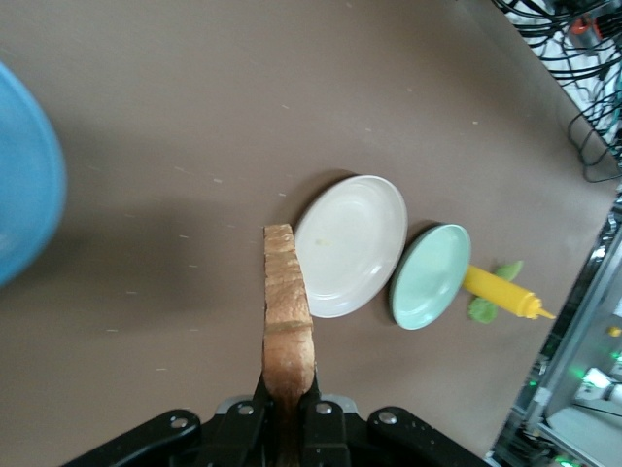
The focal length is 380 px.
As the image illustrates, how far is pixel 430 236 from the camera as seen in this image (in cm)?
63.0

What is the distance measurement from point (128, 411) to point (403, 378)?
21.45 inches

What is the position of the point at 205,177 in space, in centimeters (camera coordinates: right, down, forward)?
(-10.6, -5.8, 36.5)

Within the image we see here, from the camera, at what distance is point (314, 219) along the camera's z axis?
0.454 meters

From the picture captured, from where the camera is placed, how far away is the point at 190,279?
1.299ft

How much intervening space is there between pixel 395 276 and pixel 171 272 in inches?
13.87

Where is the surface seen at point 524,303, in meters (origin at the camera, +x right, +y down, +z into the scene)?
(0.375, 0.117, 0.668)

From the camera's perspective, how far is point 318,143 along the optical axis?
17.01 inches

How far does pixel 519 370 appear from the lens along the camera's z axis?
1317 millimetres

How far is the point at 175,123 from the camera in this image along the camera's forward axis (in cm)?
33.0

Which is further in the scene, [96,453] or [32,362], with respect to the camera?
[32,362]

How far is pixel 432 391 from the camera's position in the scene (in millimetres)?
894

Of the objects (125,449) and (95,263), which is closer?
(125,449)

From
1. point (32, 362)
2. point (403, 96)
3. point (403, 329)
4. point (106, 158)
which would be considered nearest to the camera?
point (106, 158)

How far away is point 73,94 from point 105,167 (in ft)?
0.190

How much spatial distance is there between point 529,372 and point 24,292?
158.0 centimetres

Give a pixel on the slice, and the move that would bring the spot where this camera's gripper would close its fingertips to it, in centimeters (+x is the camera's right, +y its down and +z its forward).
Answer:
(288, 312), offset (0.1, -3.4, -2.3)

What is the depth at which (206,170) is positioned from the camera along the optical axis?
36.3cm
